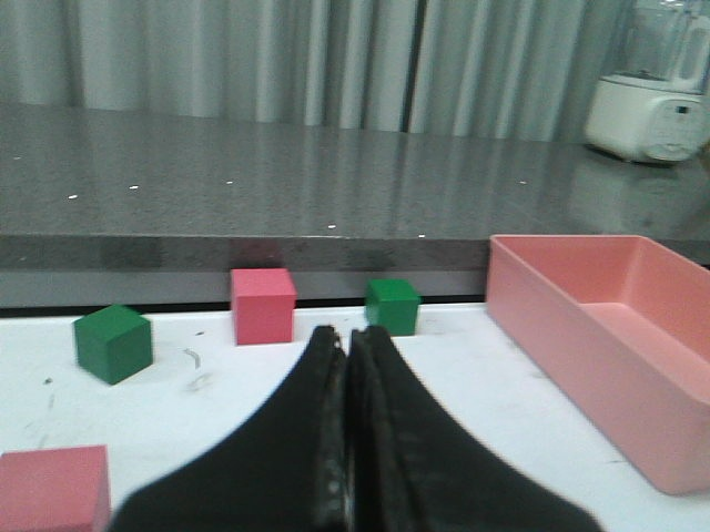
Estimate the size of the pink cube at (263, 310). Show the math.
Physical size ~ 7.8 cm
Opposite edges: (262, 270), (265, 343)
Size in the image = sqrt((265 - 262)**2 + (343 - 270)**2) = 73 px
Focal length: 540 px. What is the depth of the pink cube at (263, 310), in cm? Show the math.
Distance = focal length * physical size / size in the image = 540 * 7.8 / 73 = 57.7 cm
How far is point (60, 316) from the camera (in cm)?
57.8
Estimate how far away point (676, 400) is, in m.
0.419
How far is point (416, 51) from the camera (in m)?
1.231
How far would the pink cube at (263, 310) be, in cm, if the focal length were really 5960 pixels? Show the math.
Distance = focal length * physical size / size in the image = 5960 * 7.8 / 73 = 636.8 cm
